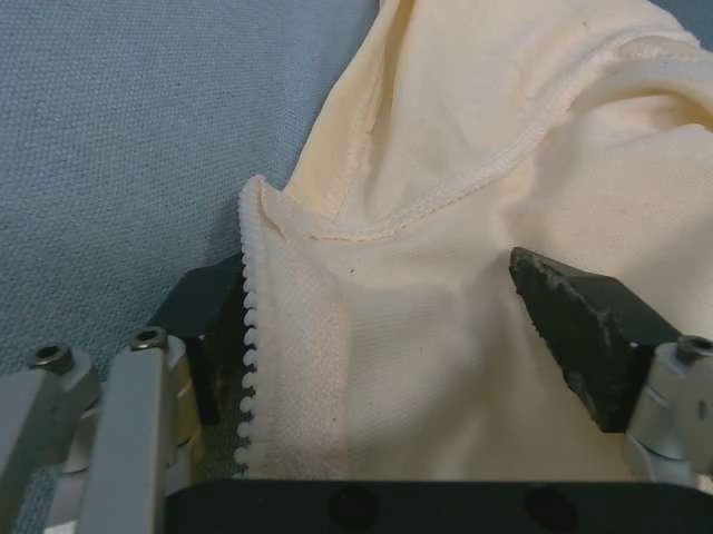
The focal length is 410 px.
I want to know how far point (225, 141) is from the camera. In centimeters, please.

13 centimeters

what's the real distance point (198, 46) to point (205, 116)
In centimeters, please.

2 centimeters

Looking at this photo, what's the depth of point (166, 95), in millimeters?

121 millimeters

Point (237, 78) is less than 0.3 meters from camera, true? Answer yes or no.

yes

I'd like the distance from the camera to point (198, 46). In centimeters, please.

13 centimeters

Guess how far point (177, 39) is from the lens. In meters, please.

0.12 meters

